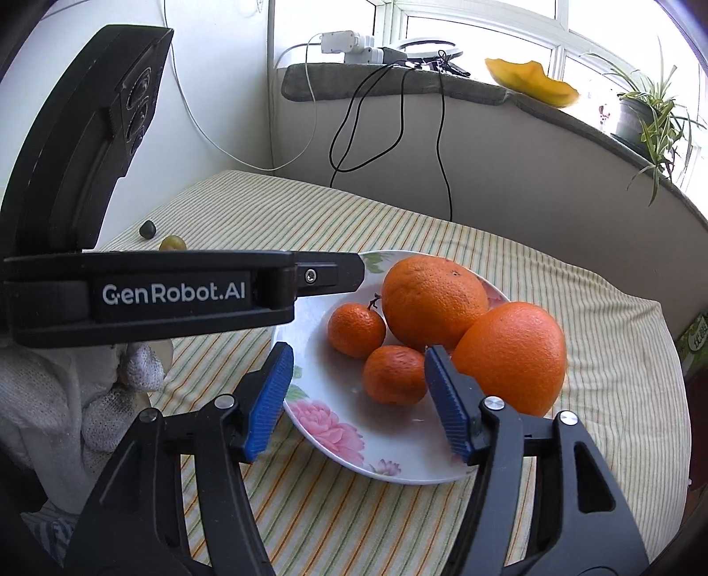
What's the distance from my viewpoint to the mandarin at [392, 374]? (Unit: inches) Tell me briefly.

From the lens, the mandarin at [392, 374] is about 5.3 in away.

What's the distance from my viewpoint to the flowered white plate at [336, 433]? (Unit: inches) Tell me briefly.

From the lens, the flowered white plate at [336, 433] is about 4.8 in away.

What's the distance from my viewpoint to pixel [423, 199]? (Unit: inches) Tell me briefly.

From the lens, pixel [423, 199] is about 18.6 in away.

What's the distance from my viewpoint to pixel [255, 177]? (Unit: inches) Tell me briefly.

From the lens, pixel [255, 177] is about 16.1 in away.

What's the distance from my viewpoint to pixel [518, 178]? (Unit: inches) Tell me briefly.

From the lens, pixel [518, 178] is about 14.6 in away.

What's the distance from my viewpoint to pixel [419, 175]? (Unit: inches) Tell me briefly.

From the lens, pixel [419, 175] is about 17.5 in away.

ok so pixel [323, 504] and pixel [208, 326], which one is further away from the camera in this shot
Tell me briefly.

Of pixel [323, 504] and pixel [208, 326], the one farther from the camera is pixel [323, 504].

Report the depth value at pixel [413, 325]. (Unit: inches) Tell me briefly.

Relative to the camera, pixel [413, 325] sits at a depth of 6.2 in.

